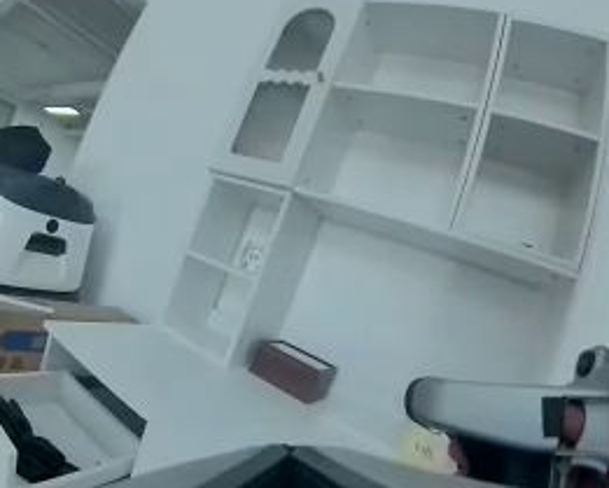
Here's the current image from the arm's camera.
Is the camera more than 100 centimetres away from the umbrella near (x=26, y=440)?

No

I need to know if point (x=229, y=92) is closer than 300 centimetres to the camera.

Yes

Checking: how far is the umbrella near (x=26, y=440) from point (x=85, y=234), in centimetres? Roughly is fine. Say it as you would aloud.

Ninety-nine centimetres

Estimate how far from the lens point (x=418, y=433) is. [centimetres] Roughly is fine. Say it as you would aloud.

Sixty-eight centimetres

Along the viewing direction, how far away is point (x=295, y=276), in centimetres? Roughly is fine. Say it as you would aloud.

One hundred seven centimetres

